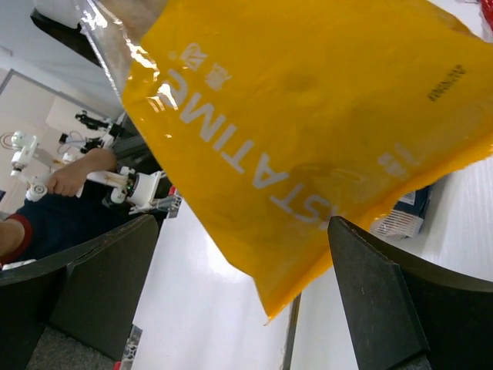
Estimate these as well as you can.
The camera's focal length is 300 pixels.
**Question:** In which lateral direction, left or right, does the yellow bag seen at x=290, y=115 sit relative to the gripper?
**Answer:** right

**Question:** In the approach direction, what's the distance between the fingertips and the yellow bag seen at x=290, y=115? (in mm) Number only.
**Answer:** 40

